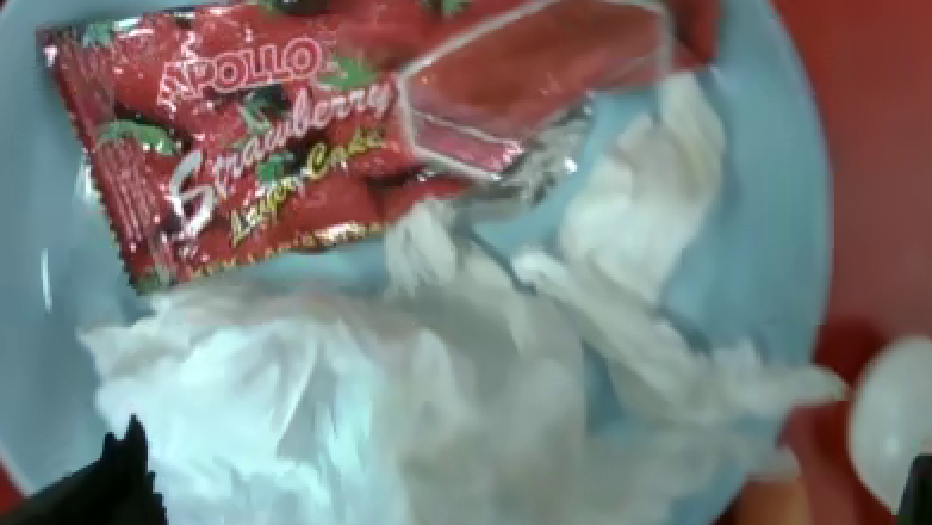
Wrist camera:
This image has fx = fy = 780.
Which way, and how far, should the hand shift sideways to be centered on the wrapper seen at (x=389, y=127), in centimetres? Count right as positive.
-3.0
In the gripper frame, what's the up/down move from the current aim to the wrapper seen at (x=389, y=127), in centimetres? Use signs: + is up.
+1.5
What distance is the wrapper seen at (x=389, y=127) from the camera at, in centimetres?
17.3
